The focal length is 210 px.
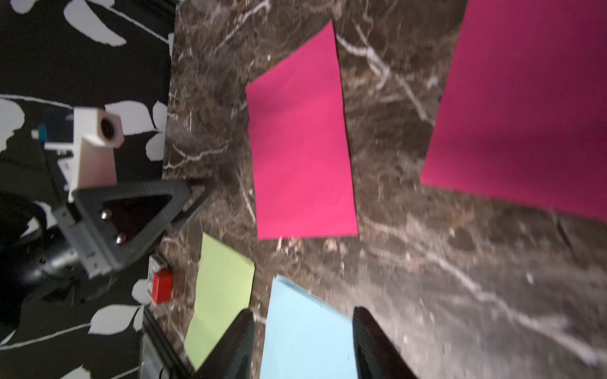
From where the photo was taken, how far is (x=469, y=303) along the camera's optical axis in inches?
5.97

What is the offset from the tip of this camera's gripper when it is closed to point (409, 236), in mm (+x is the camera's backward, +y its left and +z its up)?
(-82, -90, 18)

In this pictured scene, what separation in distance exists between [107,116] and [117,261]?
0.435 ft

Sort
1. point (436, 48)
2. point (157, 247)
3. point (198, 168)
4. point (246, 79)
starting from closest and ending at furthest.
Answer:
point (436, 48) → point (246, 79) → point (198, 168) → point (157, 247)

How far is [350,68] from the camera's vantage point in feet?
0.700

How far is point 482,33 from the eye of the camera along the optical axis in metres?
0.150

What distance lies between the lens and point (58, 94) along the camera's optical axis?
412mm

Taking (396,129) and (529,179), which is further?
(396,129)

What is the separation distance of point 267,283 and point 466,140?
0.836ft

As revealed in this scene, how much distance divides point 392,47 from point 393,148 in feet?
0.277

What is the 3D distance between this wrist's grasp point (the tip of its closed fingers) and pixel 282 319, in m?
0.194

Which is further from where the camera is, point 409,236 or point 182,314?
point 182,314

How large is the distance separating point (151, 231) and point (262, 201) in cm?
13.8

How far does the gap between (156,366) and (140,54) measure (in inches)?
27.04

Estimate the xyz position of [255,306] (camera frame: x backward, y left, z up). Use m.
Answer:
(-0.295, 0.061, -0.145)

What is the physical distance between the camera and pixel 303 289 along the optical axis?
0.244m

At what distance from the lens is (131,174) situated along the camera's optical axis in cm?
51.7

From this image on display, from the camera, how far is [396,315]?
182mm

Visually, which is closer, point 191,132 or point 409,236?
point 409,236

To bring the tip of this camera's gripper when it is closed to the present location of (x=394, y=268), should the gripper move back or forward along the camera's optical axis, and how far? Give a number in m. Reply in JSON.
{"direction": "forward", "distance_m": 0.089}

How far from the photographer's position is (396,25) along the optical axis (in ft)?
0.612

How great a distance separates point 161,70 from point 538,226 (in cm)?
69.9

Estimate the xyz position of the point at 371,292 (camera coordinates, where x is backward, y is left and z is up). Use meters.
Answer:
(-0.196, -0.066, -0.084)

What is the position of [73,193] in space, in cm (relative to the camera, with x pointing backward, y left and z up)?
(-15.9, 16.9, 0.1)

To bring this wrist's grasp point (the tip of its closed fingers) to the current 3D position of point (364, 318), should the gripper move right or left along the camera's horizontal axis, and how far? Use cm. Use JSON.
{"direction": "right", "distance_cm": 2.4}

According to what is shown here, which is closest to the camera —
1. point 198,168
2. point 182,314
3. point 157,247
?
point 198,168

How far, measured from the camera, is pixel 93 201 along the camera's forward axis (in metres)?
0.162
